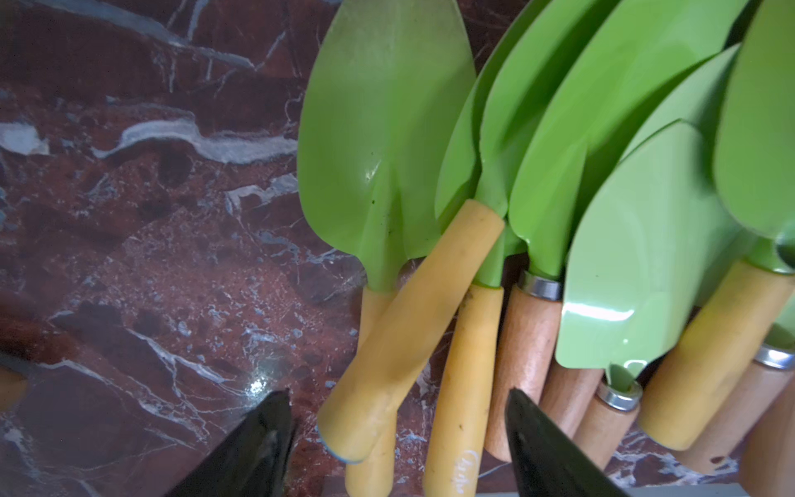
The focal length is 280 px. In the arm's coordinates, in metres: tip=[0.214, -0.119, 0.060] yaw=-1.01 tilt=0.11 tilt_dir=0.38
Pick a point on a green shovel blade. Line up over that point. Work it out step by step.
Green shovel blade: at (393, 71)
Where the gripper would land: (396, 389)
Gap right in the image ~ 0.000 m
Gap up in the image ~ 0.100 m
Image right, in the arm's axes = (cos(yaw), sin(yaw)) = (cos(-1.01), sin(-1.01)) = (0.532, -0.847)
Image up, in the arm's axes = (-sin(yaw), cos(yaw)) = (0.847, 0.532)
Move = gap right * image right + gap up * image up = 0.000 * (0.532, -0.847) + 0.100 * (0.847, 0.532) = (0.085, 0.053) m
Target = tip + move = (0.214, -0.119) + (0.085, 0.053) = (0.299, -0.066) m
Distance to move = sqrt(0.085**2 + 0.053**2) = 0.100 m
Lined up before the move (within 0.02 m)? 0.100 >= 0.02, so no
